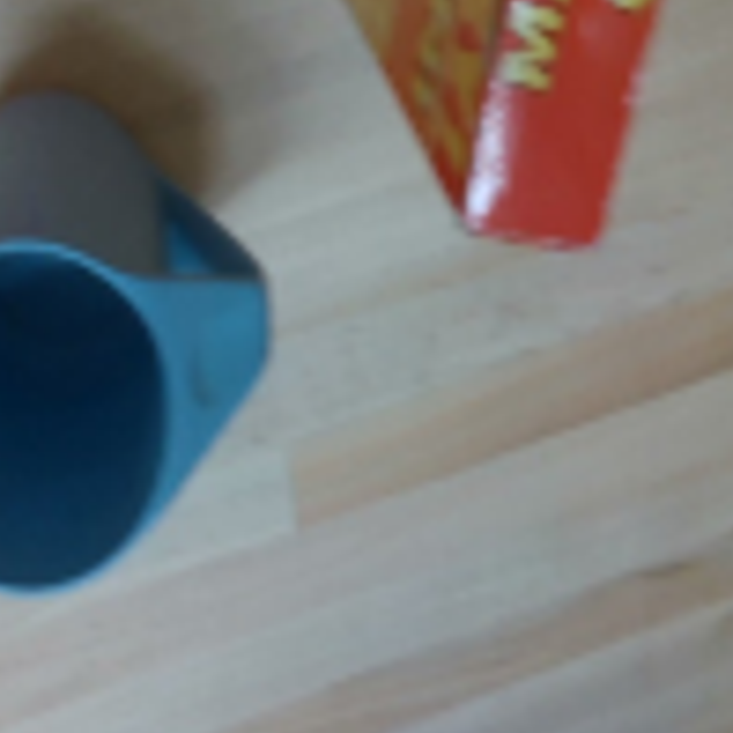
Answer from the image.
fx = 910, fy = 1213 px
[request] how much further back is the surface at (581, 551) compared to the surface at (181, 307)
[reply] 197 millimeters
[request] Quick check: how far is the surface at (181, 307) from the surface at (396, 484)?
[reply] 187 millimeters
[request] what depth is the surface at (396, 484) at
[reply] 432 millimeters
